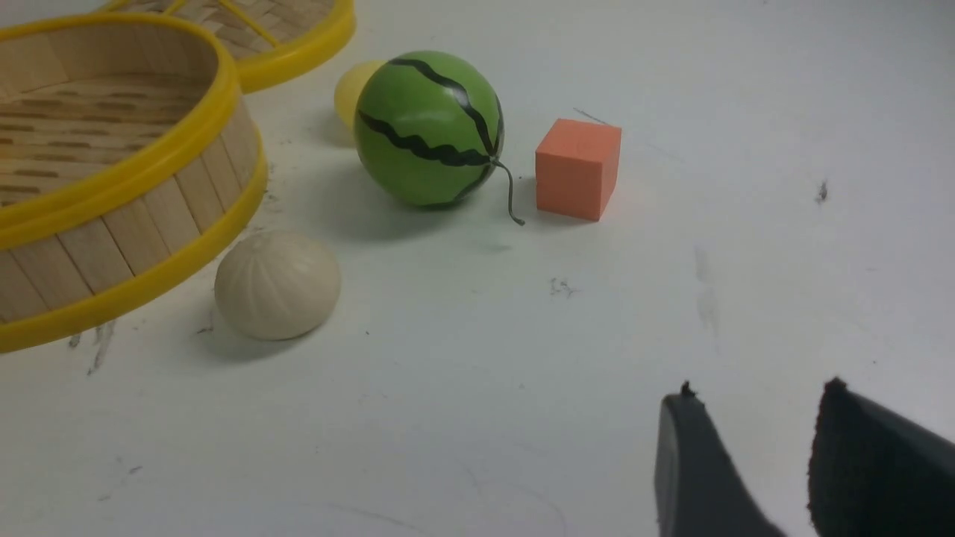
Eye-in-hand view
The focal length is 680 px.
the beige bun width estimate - 52 millimetres
